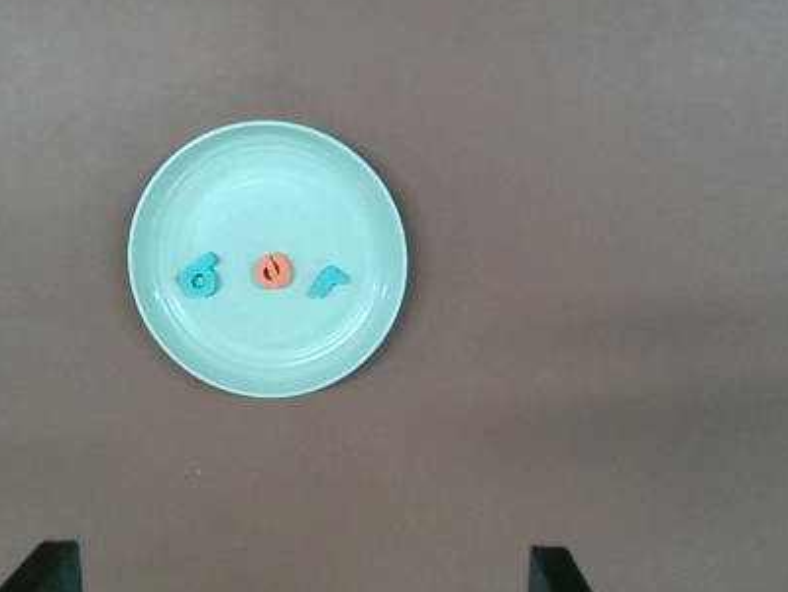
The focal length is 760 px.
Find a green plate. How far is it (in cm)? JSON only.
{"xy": [260, 353], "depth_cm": 57.3}
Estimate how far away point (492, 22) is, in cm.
53.8
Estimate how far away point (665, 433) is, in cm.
59.1
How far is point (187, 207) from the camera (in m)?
0.553
